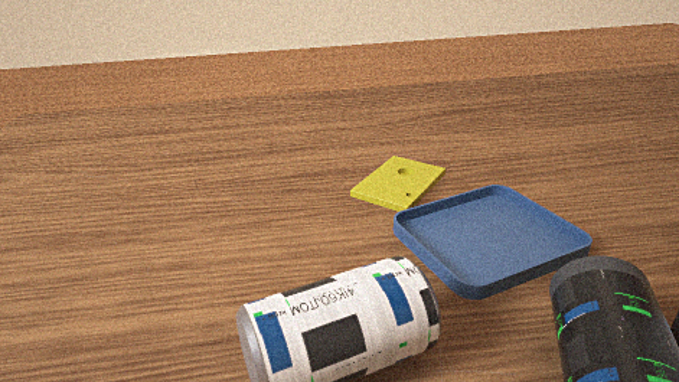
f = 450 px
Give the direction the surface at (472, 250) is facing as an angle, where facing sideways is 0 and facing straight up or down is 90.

90 deg

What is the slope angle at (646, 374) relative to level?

5 deg

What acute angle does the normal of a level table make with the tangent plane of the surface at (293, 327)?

64 deg

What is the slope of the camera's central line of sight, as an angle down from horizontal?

30 deg

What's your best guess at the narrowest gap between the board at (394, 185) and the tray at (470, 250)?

1 cm

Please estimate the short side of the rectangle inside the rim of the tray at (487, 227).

12 cm

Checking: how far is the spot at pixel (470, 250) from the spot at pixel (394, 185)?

13 cm

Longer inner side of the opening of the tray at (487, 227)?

14 cm

